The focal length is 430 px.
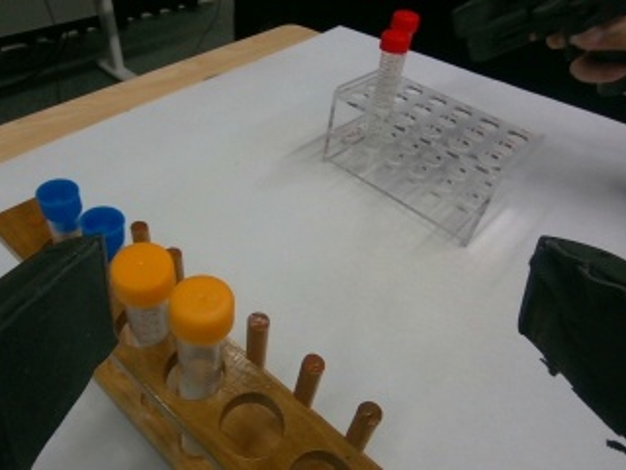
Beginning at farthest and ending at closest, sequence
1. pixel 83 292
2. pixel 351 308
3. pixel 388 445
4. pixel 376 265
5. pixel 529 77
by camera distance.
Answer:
pixel 529 77 → pixel 376 265 → pixel 351 308 → pixel 388 445 → pixel 83 292

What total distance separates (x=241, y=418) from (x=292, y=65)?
47.1cm

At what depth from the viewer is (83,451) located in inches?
8.09

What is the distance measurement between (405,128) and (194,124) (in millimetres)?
219

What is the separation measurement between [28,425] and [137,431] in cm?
18.3

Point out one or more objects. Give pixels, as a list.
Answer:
- clear rack (433,147)

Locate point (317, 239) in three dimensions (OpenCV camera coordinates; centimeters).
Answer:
(0.3, 0.4, 33.6)

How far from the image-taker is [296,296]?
29.4 cm

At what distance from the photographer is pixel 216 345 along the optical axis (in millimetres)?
135

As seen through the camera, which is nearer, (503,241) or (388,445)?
(388,445)

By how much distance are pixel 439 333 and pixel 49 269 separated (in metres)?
0.262

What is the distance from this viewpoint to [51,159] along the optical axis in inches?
14.43

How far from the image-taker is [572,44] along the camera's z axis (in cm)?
34.3

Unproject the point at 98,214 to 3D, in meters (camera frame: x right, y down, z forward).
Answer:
(-0.083, -0.008, 0.158)

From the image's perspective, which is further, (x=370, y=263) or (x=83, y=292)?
(x=370, y=263)

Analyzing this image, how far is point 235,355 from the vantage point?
16.3cm

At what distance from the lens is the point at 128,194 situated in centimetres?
34.6

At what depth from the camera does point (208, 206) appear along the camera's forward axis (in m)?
0.347
